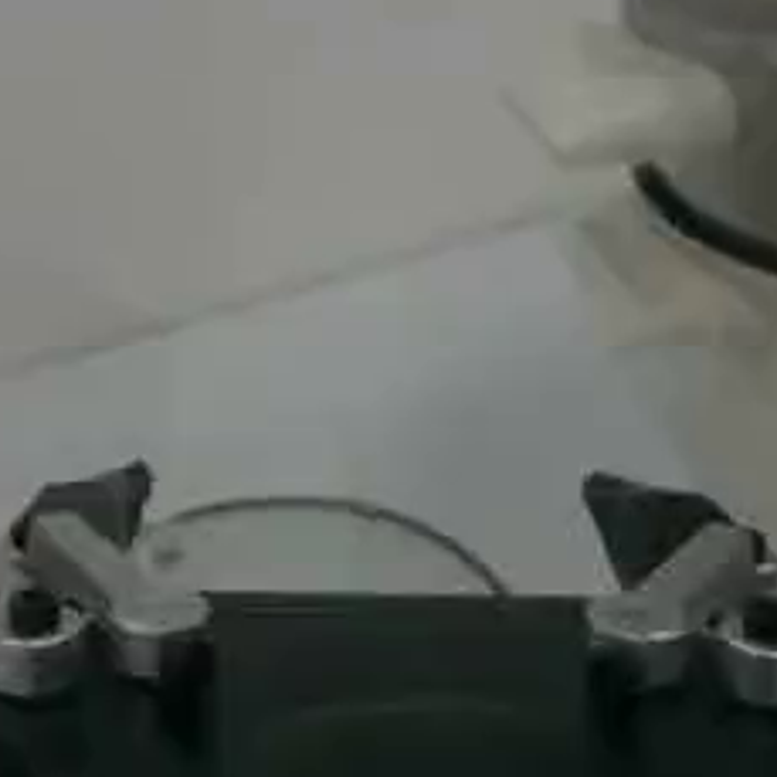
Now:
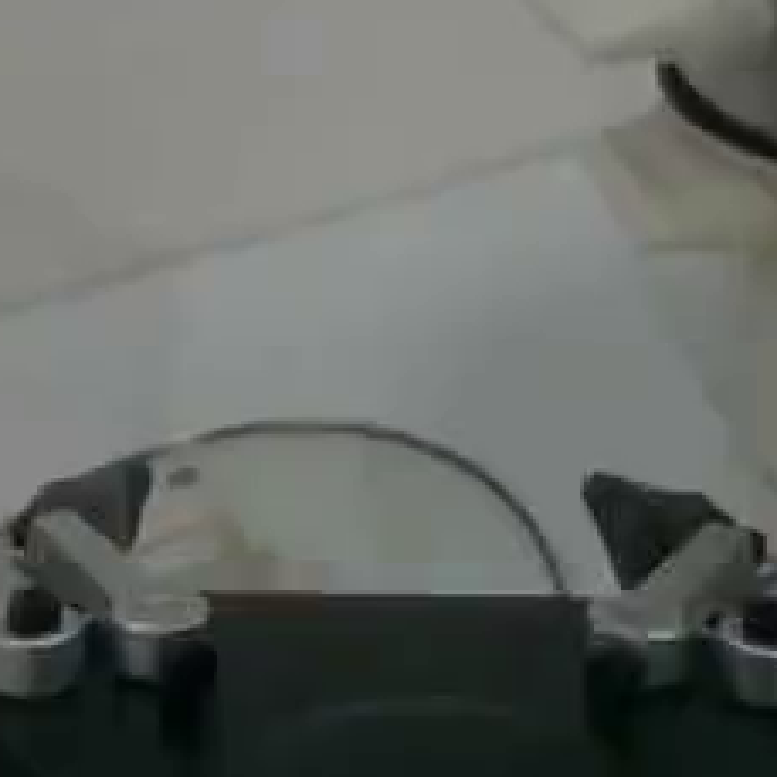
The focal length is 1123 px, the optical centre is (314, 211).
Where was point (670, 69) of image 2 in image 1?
[644, 167]
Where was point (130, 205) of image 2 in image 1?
[119, 272]
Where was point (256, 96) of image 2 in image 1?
[243, 164]
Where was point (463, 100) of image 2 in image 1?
[448, 166]
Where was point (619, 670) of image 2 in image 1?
on the gripper
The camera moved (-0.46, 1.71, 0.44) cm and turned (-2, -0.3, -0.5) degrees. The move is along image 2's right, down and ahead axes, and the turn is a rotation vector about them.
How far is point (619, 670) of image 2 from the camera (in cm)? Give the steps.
Same point in image 1: it moves with the camera, so can't triangulate
Depth ≈ 12.2 cm
